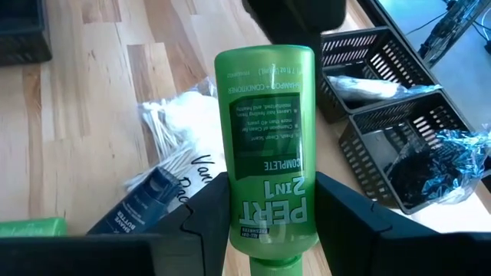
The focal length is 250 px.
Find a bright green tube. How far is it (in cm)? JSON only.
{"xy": [265, 73], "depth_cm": 7.9}
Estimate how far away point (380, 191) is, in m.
0.255
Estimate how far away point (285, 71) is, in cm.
8.0
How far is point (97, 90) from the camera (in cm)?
26.5
